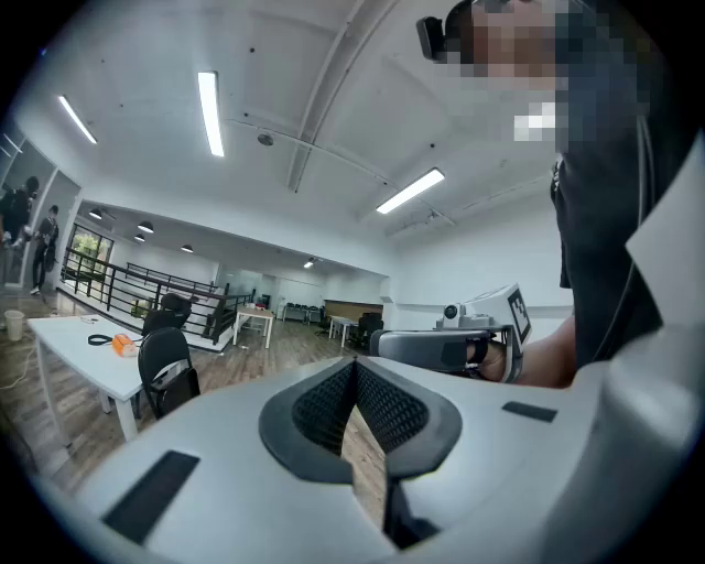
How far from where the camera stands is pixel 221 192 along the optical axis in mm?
2570

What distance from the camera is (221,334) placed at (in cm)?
298.8

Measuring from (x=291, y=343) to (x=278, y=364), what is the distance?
5.031 feet

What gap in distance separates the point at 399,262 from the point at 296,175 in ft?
9.93

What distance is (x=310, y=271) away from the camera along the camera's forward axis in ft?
21.52

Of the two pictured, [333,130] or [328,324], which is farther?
[328,324]

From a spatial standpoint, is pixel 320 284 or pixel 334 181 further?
pixel 320 284

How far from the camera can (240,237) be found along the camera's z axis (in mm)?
2788

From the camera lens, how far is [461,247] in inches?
104.95

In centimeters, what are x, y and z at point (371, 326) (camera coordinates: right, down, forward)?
(50.1, 120.9, 376.1)

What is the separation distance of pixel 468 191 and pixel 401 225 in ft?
5.52

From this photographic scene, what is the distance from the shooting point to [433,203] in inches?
104.98

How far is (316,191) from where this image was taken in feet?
10.52

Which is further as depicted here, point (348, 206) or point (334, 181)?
point (348, 206)

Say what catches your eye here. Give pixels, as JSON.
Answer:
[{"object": "black office chair", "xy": [165, 369]}, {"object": "long white bench", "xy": [66, 335]}, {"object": "high white ceiling", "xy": [329, 65]}]

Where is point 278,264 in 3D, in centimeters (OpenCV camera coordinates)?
(-276.9, -39.7, 602.9)

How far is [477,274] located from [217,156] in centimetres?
523.3

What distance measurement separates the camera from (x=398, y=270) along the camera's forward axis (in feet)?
13.23
